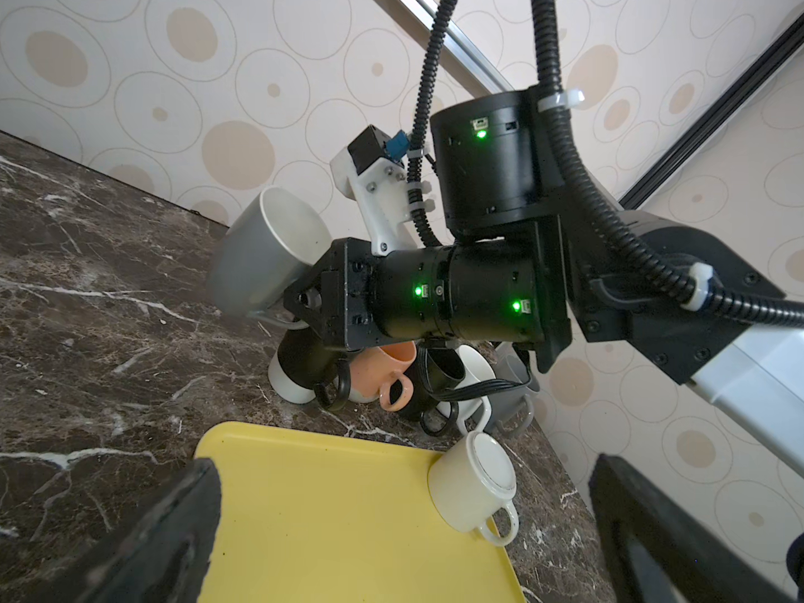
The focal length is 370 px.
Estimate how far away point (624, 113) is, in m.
0.758
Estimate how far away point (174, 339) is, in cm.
40.1
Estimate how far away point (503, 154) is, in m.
0.183
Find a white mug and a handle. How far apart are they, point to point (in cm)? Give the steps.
White mug: at (472, 476), depth ~ 44.0 cm
Handle: at (490, 536), depth ~ 46.0 cm
Gap across the image ~ 8.5 cm
Depth gap = 46.0 - 44.0 = 2.0 cm
Distance = sqrt(gap across the image**2 + depth gap**2) = sqrt(8.5**2 + 2.0**2) = 8.7 cm
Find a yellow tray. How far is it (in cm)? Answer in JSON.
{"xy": [330, 529], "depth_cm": 36.0}
